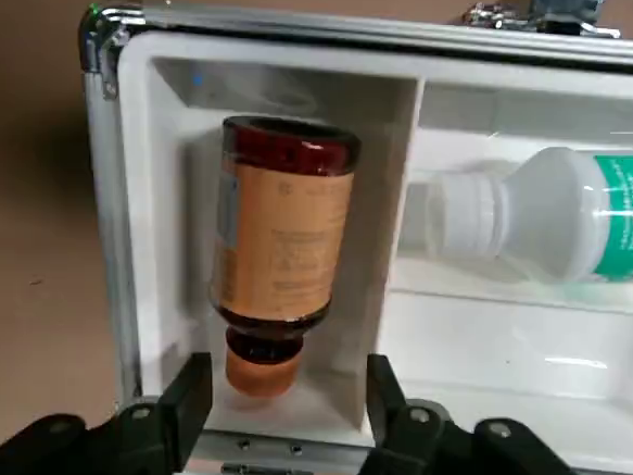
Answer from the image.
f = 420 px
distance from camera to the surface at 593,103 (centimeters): 14.1
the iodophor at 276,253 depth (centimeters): 12.8
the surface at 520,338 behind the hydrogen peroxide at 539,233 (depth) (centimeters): 5.6
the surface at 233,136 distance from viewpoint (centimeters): 12.1
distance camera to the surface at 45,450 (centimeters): 9.1
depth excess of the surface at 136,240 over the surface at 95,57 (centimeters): 2.1
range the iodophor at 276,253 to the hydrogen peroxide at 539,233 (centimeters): 7.9
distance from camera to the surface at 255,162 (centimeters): 12.0
